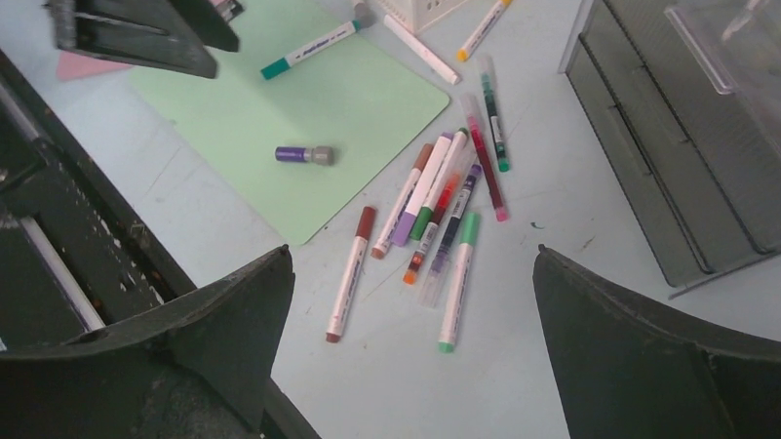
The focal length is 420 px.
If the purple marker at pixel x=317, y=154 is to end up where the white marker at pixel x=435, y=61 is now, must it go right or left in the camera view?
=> right
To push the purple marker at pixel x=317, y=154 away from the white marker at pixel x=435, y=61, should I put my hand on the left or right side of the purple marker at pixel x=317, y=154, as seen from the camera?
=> right
